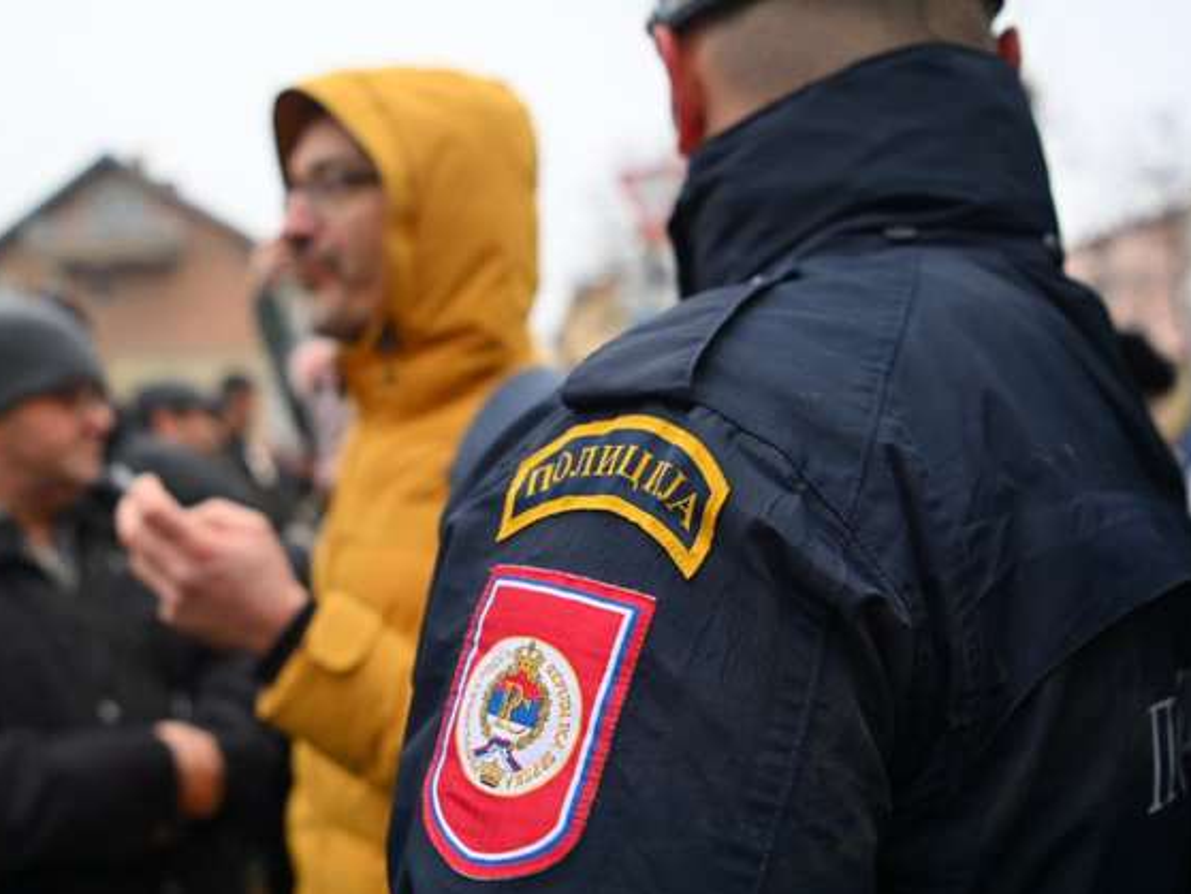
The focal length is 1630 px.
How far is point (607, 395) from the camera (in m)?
0.905
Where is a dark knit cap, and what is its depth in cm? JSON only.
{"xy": [5, 359], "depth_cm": 189.9}
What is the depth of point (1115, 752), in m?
0.929
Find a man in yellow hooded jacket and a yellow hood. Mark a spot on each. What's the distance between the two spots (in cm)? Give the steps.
Man in yellow hooded jacket: pixel (417, 395), depth ≈ 152.1 cm
Yellow hood: pixel (438, 231), depth ≈ 151.2 cm
Difference across the image ≈ 15.2 cm
Depth difference = 152.1 − 151.2 = 0.9 cm
Distance = √(difference across the image² + depth difference²) = √(15.2² + 0.9²) = 15.2 cm
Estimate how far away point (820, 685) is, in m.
0.843
